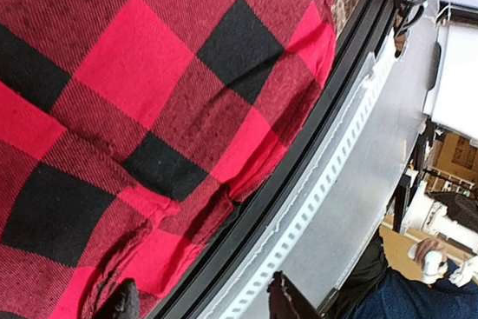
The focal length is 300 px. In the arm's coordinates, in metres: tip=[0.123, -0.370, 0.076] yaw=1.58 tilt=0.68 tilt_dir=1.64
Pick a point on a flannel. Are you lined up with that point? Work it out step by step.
Flannel: at (127, 72)
Where the gripper would land if lowered vertically: (133, 219)
Gap right in the image ≈ 0.006 m, after correcting for the viewing angle (in raw pixels, the point is left of the landing spot)
Gap up in the image ≈ 0.065 m
Image right, in the arm's axes = (cos(yaw), sin(yaw)) = (cos(1.58), sin(1.58)) = (-0.009, 1.000)
Image up, in the arm's axes = (-sin(yaw), cos(yaw)) = (-1.000, -0.009)
Move = gap right × image right + gap up × image up = 0.006 × (-0.009, 1.000) + 0.065 × (-1.000, -0.009) = (-0.065, 0.005) m
New position = tip + move = (0.123, -0.370) + (-0.065, 0.005) = (0.058, -0.365) m
Distance to move = √((-0.065)² + 0.005²) = 0.065 m
Lined up (within 0.02 m)? 0.065 ≥ 0.02, so no
